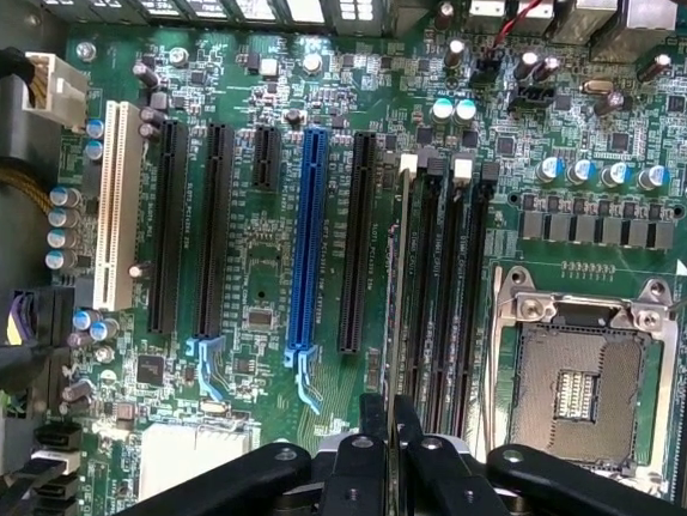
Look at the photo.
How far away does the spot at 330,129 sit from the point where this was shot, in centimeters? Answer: Roughly 20.1 cm.
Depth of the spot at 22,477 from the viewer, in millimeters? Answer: The camera is 190 mm from the spot at 22,477.
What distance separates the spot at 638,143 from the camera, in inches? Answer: Approximately 7.5 in.
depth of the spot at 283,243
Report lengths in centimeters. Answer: It's about 20.2 cm away.
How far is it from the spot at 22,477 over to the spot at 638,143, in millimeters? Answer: 287 mm or so.
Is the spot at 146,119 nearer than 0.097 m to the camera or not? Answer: no
